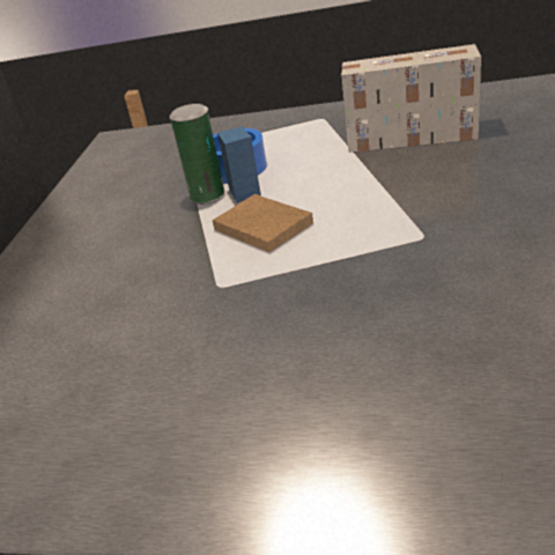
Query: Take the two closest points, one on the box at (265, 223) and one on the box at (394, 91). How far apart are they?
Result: About 18.9cm
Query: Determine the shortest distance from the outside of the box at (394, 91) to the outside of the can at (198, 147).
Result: About 20.3cm
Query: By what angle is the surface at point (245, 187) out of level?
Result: About 90°
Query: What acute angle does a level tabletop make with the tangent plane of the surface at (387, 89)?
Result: About 90°
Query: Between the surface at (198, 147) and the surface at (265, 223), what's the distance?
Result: About 15.4cm
